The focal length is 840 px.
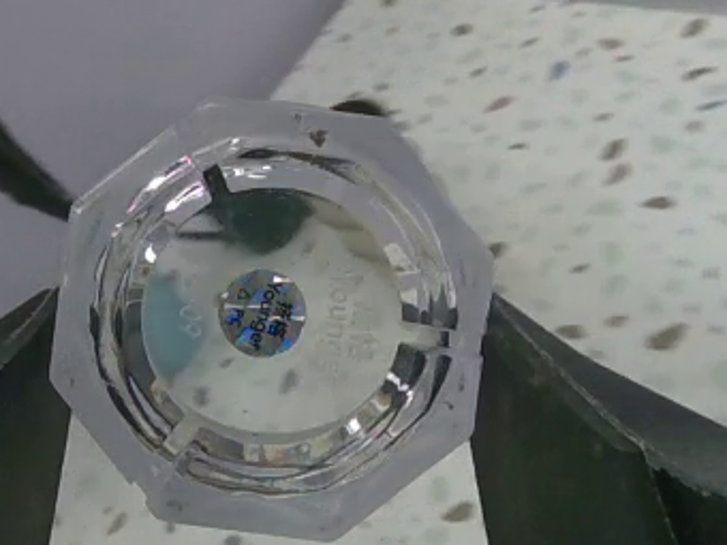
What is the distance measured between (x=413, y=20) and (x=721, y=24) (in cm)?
28.9

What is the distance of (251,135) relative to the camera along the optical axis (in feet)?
0.39

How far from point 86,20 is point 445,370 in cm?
71.7

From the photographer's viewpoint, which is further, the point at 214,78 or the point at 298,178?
the point at 214,78

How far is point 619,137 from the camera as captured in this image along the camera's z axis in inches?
24.52

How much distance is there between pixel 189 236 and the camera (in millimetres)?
119

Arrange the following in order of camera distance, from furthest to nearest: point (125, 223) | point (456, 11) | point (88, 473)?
point (456, 11) > point (88, 473) > point (125, 223)

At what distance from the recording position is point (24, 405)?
10.8 cm

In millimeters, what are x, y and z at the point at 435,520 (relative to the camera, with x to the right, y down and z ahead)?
(43, 152, 536)

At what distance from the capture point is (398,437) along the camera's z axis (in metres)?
0.12

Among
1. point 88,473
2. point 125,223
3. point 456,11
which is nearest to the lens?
point 125,223

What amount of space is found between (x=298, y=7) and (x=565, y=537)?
34.18 inches

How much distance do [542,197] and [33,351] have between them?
21.53 inches

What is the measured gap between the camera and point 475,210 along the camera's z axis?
0.65 m

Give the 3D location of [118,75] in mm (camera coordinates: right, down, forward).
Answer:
(-236, -189, 782)

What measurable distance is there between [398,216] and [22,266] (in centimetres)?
73.6

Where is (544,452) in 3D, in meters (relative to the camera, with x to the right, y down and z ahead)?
(0.021, 0.021, 0.103)

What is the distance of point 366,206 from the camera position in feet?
0.40

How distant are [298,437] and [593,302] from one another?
470mm

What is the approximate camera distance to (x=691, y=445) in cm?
8.4

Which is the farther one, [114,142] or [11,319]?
[114,142]

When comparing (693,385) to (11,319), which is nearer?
(11,319)

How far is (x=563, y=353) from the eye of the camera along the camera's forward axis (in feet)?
0.38
